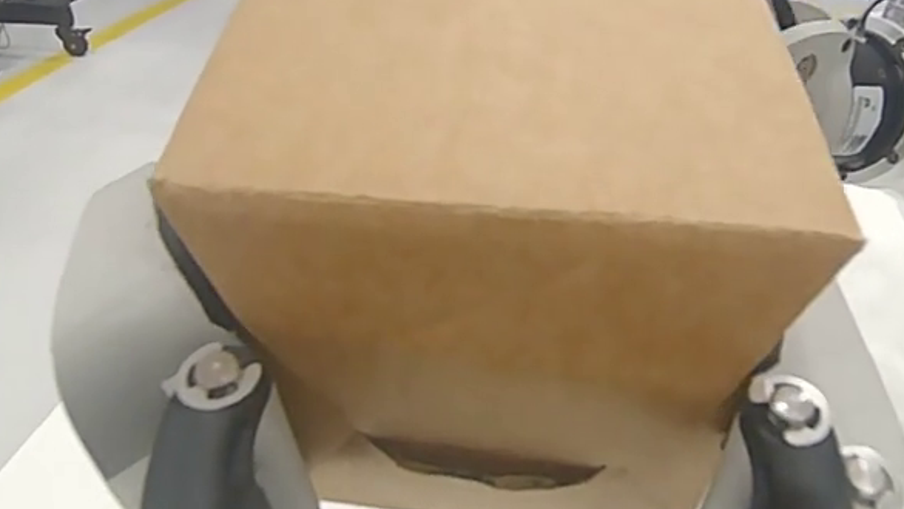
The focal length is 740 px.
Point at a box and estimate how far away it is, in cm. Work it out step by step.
Position in the image: (503, 168)
Opposite edges: (163, 156), (846, 260)
Size in pixels = sqrt((846 - 163)^2 + (260 - 156)^2) = 691 px
True size: about 7.6 cm
Depth = focal length * true size / size in pixels = 740 * 7.6 / 691 = 8.1 cm
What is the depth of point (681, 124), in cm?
8.9
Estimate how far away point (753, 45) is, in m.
0.10
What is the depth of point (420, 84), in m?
0.09
